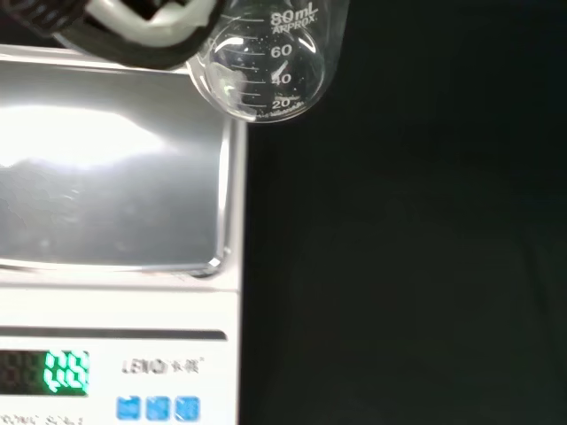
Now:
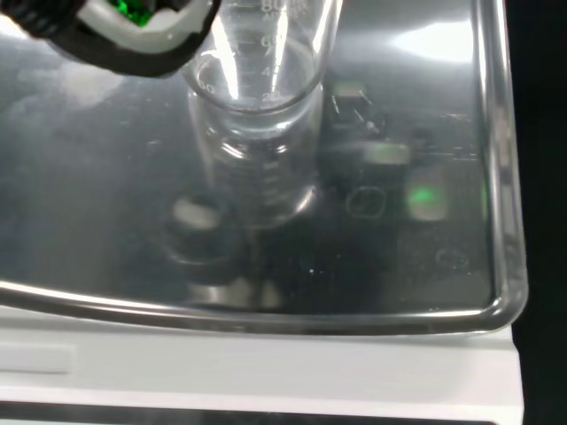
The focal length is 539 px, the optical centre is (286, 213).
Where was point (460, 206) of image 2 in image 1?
[207, 216]
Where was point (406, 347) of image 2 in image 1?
[176, 291]
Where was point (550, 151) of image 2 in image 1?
[286, 195]
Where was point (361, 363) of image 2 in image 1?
[151, 300]
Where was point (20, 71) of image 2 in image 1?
out of view
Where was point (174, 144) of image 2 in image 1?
[53, 185]
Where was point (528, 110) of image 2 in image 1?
[275, 173]
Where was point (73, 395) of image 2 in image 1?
out of view
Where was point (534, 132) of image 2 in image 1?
[278, 185]
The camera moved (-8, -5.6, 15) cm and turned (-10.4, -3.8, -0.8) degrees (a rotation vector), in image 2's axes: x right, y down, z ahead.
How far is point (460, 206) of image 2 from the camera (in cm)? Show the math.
Same point in image 1: (207, 216)
Lens distortion: small
With the camera's turn undone = (207, 216) rotated by (10.4, 3.8, 0.8) degrees = (243, 117)
Shift in x = 243 - 460 = -217 px
Pixels from centre = 243 - 286 = -43 px
Depth = (focal length * move right - pixels from centre * move ahead) / shift = (539 * (-8) - (-43) * 15) / (-217) = (-4312 - (-645)) / (-217) = -3667 / (-217) = 16.9 cm
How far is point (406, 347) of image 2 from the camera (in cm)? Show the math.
Same point in image 1: (176, 291)
Lens distortion: small
With the camera's turn undone = (176, 291) rotated by (10.4, 3.8, 0.8) degrees = (213, 191)
Shift in x = 213 - 406 = -193 px
Pixels from centre = 213 - 286 = -73 px
Depth = (focal length * move right - pixels from centre * move ahead) / shift = (539 * (-8) - (-73) * 15) / (-193) = (-4312 - (-1095)) / (-193) = -3217 / (-193) = 16.7 cm
